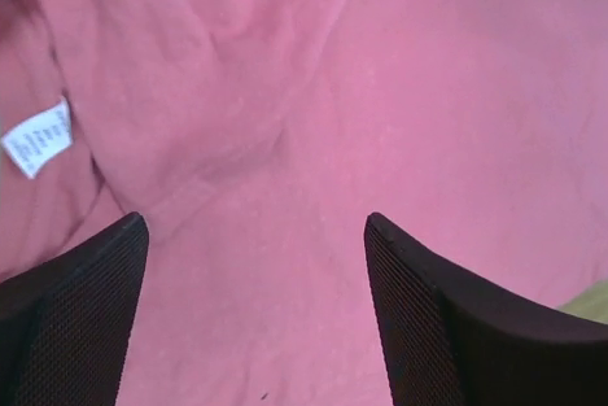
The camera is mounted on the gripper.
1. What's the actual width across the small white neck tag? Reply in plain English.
Around 2.3 cm across.
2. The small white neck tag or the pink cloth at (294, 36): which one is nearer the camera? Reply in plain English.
The small white neck tag is closest.
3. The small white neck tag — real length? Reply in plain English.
It measures roughly 3.4 cm.
